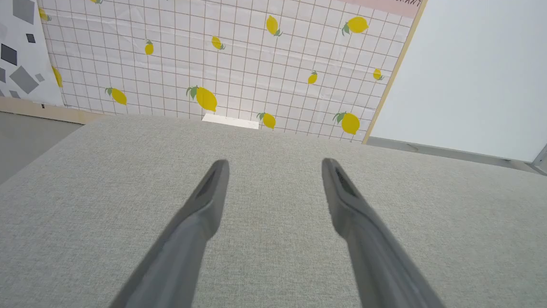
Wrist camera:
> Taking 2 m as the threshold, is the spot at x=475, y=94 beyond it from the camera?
no
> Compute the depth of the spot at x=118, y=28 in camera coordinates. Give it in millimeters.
~757 mm
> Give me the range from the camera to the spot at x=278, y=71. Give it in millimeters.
~859 mm
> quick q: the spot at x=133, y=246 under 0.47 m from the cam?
yes
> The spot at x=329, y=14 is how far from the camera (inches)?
~30.0 in
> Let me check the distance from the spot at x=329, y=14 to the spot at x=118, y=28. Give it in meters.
~0.711 m
